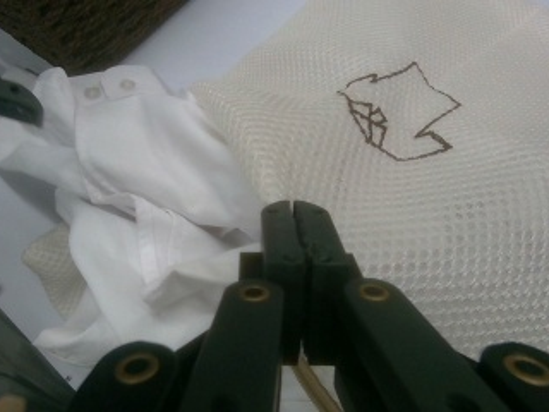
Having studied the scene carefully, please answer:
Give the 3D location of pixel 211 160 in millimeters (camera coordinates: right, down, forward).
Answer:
(-30, -22, 178)

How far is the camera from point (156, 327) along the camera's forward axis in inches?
6.46

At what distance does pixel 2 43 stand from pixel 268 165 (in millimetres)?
308

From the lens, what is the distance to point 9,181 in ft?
0.883

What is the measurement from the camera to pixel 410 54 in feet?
0.892

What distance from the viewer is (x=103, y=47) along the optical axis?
27.7cm

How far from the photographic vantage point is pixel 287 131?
0.620ft

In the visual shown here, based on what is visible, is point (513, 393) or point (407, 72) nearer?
point (513, 393)

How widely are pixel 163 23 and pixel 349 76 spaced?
168 millimetres

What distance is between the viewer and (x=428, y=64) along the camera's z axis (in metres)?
0.269

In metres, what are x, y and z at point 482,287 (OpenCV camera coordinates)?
(0.089, 0.035, 0.162)

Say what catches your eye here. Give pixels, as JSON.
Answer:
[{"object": "mesh bag", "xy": [493, 198]}]

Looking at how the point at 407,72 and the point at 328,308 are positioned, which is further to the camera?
the point at 407,72

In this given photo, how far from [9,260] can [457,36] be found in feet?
1.171

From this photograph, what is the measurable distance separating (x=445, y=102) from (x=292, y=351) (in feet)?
0.758

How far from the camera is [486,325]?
0.157 meters

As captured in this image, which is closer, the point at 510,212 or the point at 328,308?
the point at 328,308

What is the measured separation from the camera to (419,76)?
0.263m
